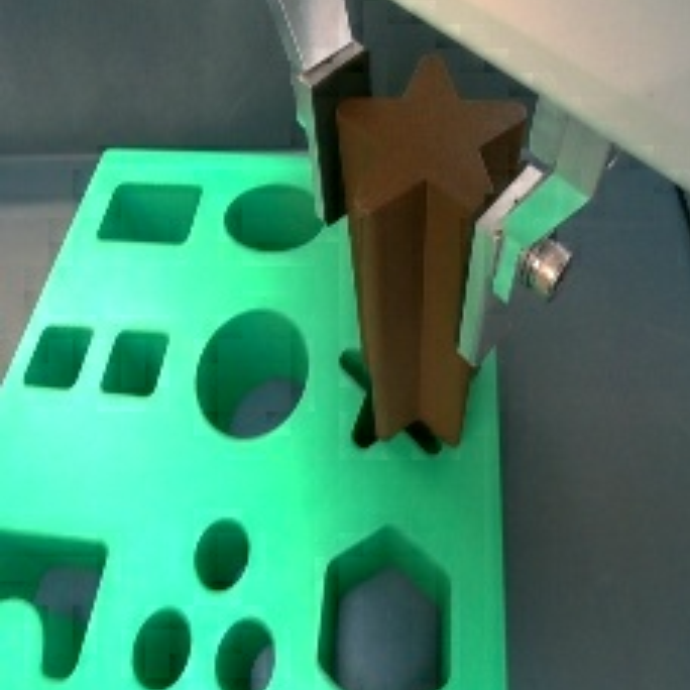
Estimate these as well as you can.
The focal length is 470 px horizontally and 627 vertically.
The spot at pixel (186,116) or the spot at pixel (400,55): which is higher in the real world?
spot at pixel (400,55)
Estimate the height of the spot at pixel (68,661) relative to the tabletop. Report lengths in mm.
35
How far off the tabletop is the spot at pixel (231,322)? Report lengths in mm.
46
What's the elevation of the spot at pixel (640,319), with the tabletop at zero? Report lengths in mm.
0
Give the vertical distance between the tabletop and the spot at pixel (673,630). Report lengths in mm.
0
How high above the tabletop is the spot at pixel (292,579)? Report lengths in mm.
48
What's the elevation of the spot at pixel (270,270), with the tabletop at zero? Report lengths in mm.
48
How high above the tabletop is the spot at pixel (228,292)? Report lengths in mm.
48
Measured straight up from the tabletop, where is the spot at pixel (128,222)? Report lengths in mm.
32
